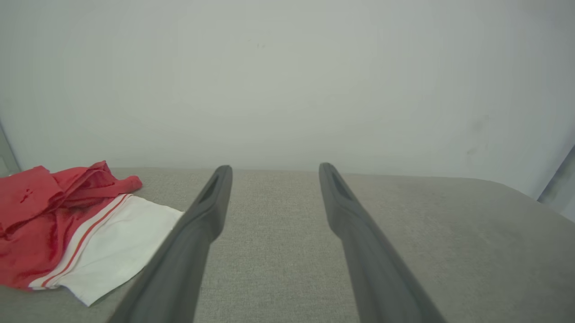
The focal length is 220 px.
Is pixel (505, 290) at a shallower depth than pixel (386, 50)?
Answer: Yes.
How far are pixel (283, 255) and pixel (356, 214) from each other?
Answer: 9 in.
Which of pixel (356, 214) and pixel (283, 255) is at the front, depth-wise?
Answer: Pixel (356, 214).
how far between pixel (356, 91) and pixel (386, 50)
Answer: 5 in.
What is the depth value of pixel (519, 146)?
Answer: 30 in.
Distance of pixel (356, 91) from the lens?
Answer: 24 in.
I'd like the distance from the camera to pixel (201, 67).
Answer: 21 in.
